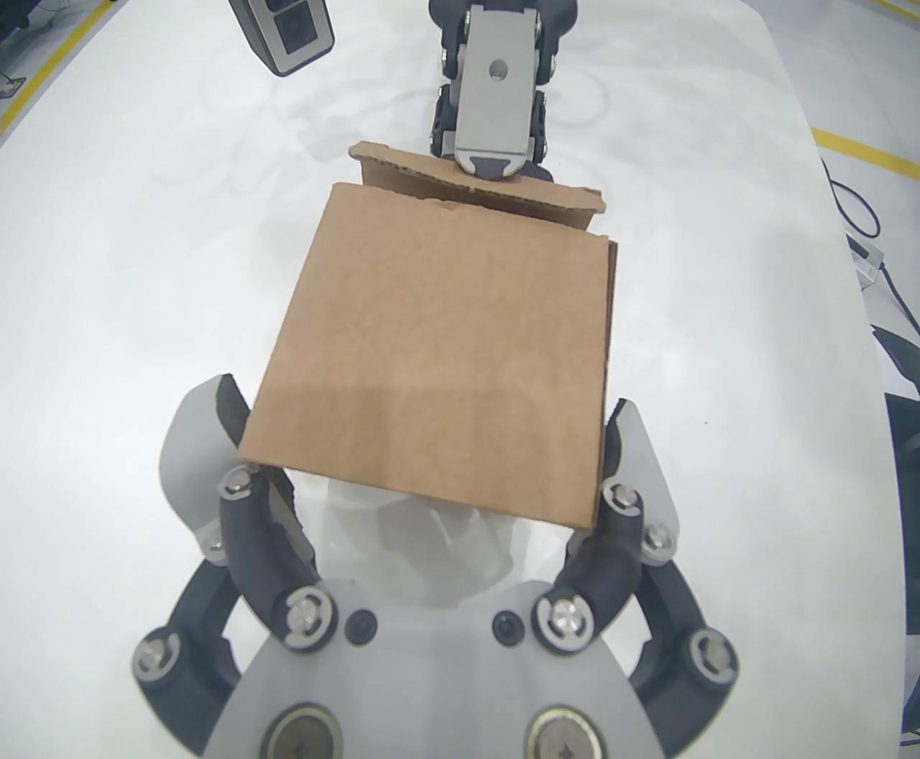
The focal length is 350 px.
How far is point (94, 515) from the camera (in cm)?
14.0
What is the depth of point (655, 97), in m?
0.237
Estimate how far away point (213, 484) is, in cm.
8.3
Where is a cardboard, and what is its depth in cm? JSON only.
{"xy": [439, 359], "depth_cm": 8.5}
